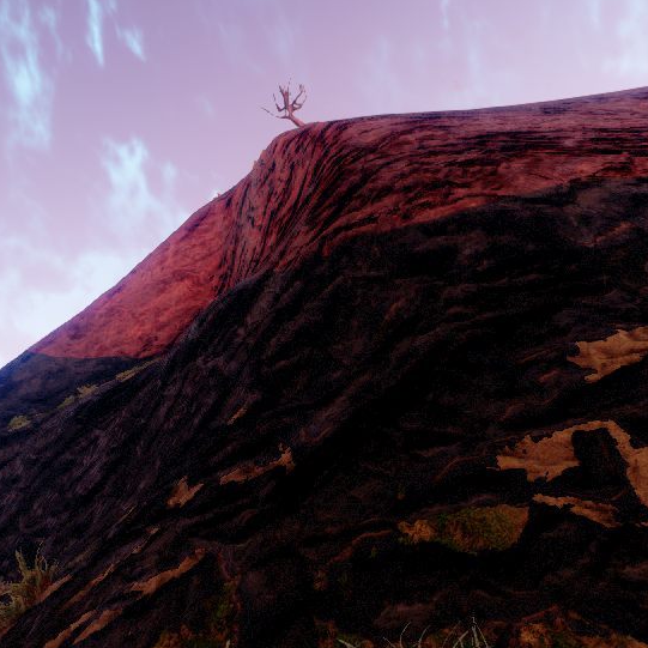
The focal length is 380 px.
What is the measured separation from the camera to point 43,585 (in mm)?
3683

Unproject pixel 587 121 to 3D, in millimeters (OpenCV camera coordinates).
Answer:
(5093, -3909, 7771)

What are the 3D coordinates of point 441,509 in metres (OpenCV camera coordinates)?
(0.54, 0.87, 1.76)

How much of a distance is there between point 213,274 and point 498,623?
13452mm

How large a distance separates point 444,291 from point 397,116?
7190 millimetres

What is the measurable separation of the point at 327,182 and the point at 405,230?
3197mm

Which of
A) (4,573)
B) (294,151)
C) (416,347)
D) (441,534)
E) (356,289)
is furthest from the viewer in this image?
(294,151)

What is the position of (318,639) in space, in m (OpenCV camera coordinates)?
(-0.03, 1.23, 1.44)

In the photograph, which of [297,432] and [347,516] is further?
[297,432]

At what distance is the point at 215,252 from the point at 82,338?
6.34 meters

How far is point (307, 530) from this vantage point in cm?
202

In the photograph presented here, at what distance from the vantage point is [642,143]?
5381 millimetres

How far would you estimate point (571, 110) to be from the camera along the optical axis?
9361 millimetres

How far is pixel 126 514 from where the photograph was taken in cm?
417

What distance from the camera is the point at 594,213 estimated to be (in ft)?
13.1

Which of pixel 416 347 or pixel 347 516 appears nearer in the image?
pixel 347 516

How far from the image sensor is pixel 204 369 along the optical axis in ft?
19.2

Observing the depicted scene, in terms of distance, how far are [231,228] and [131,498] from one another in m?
10.8

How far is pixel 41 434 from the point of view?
9.79m

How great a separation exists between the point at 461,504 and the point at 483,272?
103 inches

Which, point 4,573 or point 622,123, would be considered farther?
point 622,123

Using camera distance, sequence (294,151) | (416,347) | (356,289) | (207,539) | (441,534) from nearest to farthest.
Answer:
(441,534) < (207,539) < (416,347) < (356,289) < (294,151)

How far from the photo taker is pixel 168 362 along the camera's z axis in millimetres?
7420
